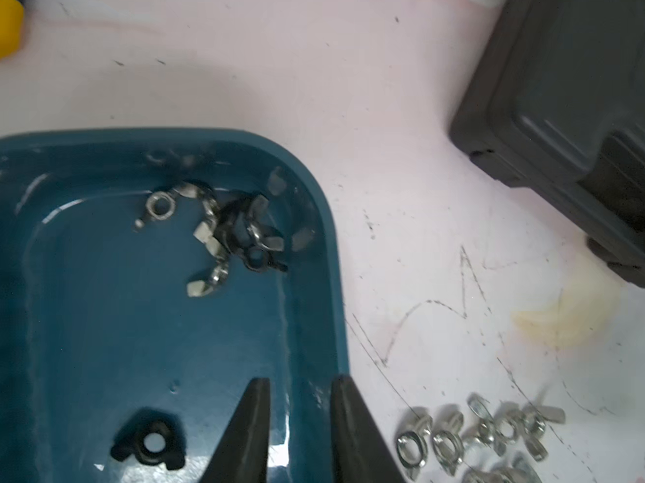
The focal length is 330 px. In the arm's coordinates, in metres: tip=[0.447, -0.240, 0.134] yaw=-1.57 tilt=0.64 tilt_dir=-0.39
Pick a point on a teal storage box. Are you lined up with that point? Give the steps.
Teal storage box: at (90, 331)
Spot straight below the gripper: (251, 318)
Error right in the image ~ -0.088 m
Error up in the image ~ -0.002 m
Image right, in the arm's axes = (cos(yaw), sin(yaw)) = (cos(-1.57), sin(-1.57)) = (0.001, -1.000)
Image up, in the arm's axes = (-sin(yaw), cos(yaw)) = (1.000, 0.001)
Move = error right * image right + error up * image up = -0.088 * (0.001, -1.000) + (-0.002) * (1.000, 0.001) = (-0.002, 0.088) m
New position = tip + move = (0.447, -0.240) + (-0.002, 0.088) = (0.445, -0.152) m
Length of the move = sqrt((-0.002)**2 + 0.088**2) = 0.088 m
Lined up (within 0.02 m)? 0.088 >= 0.02, so no
